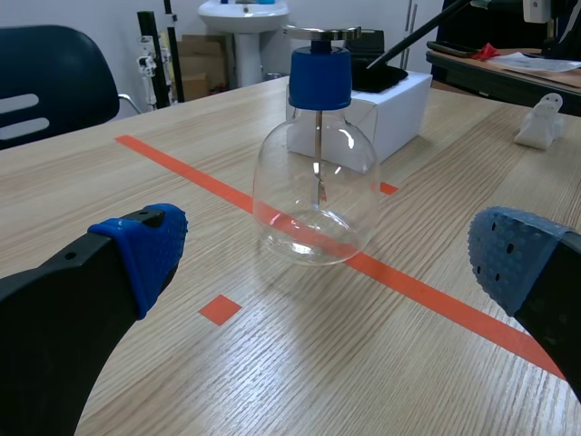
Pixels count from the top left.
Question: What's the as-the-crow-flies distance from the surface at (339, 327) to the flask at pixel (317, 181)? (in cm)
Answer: 9.1cm

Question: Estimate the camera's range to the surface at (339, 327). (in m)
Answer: 0.220m

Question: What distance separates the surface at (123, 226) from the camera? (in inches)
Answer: 3.3in

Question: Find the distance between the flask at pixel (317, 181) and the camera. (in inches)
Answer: 8.5in

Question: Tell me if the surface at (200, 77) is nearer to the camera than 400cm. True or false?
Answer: true

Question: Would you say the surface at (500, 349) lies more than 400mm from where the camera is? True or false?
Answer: false

